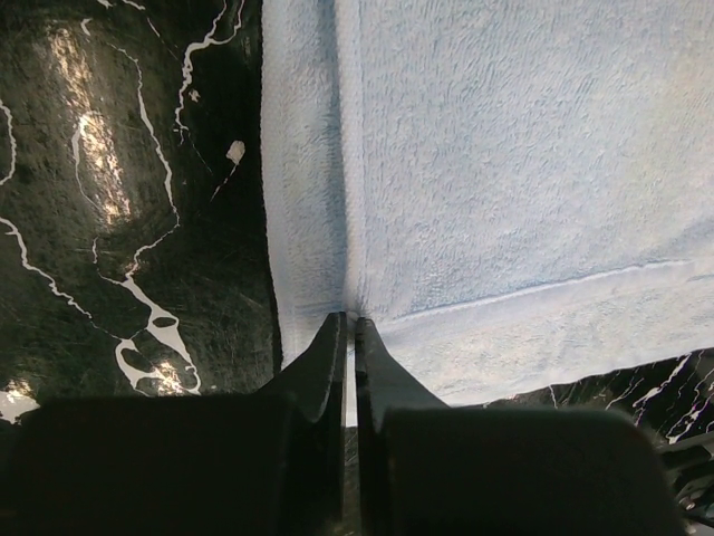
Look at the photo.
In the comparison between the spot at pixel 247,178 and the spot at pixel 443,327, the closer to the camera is the spot at pixel 247,178.
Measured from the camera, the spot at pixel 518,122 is 0.15 meters away.
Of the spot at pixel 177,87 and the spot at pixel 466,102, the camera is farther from the spot at pixel 466,102.
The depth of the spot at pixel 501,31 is 0.13 meters.
